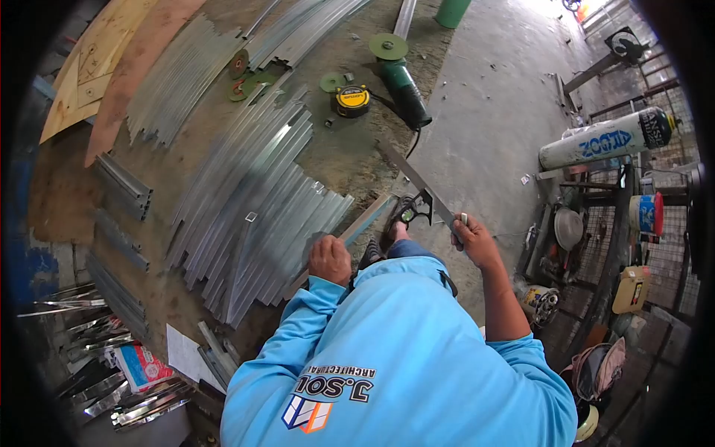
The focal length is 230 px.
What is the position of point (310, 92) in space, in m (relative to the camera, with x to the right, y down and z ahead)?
(-0.131, -0.359, 0.556)

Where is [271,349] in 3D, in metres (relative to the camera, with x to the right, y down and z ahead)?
(-0.153, 0.228, 0.341)

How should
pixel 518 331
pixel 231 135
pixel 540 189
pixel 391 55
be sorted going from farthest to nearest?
1. pixel 540 189
2. pixel 231 135
3. pixel 391 55
4. pixel 518 331

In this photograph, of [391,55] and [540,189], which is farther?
[540,189]

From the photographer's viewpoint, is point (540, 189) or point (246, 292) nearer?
point (246, 292)

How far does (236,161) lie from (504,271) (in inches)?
26.05

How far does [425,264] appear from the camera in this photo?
1.906ft

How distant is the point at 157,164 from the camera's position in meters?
0.525

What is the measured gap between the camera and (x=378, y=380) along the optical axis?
0.658ft

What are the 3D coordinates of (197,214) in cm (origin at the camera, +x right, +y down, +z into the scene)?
(-43.4, -2.1, 51.2)

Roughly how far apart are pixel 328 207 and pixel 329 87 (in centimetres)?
33.8

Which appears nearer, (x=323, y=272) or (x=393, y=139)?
(x=323, y=272)

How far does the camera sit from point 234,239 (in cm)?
52.2

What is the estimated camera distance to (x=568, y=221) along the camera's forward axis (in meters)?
0.992

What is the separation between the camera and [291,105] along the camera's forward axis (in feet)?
1.722

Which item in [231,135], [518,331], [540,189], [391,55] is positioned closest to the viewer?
[518,331]

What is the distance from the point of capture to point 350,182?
22.00 inches

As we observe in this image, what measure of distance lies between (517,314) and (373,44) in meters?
0.704

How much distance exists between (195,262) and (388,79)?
731mm

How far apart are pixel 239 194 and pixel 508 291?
644 mm

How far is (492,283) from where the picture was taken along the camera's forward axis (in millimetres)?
384

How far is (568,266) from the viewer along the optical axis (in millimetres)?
1070

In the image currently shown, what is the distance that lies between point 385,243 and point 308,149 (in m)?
0.812
